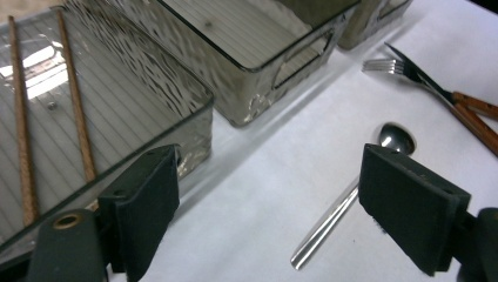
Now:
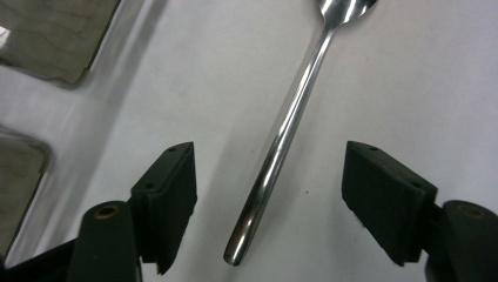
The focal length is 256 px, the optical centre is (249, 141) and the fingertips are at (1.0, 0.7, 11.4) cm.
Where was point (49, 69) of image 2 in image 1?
[230, 114]
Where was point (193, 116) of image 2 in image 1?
[297, 169]
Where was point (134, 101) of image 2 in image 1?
[267, 148]
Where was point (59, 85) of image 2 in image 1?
[230, 123]
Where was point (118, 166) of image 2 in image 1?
[243, 177]
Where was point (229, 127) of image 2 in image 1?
[316, 184]
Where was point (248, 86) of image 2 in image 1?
[333, 167]
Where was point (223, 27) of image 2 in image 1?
[327, 133]
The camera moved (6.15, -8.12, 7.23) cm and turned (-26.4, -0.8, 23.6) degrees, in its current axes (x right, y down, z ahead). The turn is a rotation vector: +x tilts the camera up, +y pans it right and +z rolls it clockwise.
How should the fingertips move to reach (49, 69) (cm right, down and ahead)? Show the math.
Same point in image 1: (230, 114)
Lens distortion: small
Without the rotation = (230, 114) rotated by (26.4, 0.8, -23.6) degrees = (193, -6)
Parallax in x = 193 - 49 = 144 px
Pixels from centre = 193 - 249 = -56 px
Depth = (focal length × move right - pixels from centre × move ahead) / parallax = (256 × 6.15 - (-56) × 7.23) / 144 = (1574.4 - (-404.88)) / 144 = 1979.28 / 144 = 13.7 cm
Right of the camera = (x - centre x) × depth / focal length = (49 - 249) × 13.7 / 256 = -10.7 cm
Down from the camera = (y - centre y) × depth / focal length = (69 - 141) × 13.7 / 256 = -3.9 cm
Offset = (right, down, depth) - fingertips = (-10.7, -3.9, 13.7) - (1.0, 0.7, 11.4) = (-11.7, -4.6, 2.3) cm
Would the fingertips close on that exact spot? no
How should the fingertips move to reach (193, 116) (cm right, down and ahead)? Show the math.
Same point in image 1: (297, 169)
Lens distortion: small
Without the rotation = (297, 169) rotated by (26.4, 0.8, -23.6) degrees = (287, 25)
Parallax in x = 287 - 193 = 94 px
Pixels from centre = 287 - 249 = 38 px
Depth = (focal length × move right - pixels from centre × move ahead) / parallax = (256 × 6.15 - 38 × 7.23) / 94 = (1574.4 - 274.74) / 94 = 1299.66 / 94 = 13.8 cm
Right of the camera = (x - centre x) × depth / focal length = (193 - 249) × 13.8 / 256 = -3.0 cm
Down from the camera = (y - centre y) × depth / focal length = (116 - 141) × 13.8 / 256 = -1.3 cm
Offset = (right, down, depth) - fingertips = (-3.0, -1.3, 13.8) - (1.0, 0.7, 11.4) = (-4.0, -2.0, 2.4) cm
Would the fingertips close on that exact spot? no
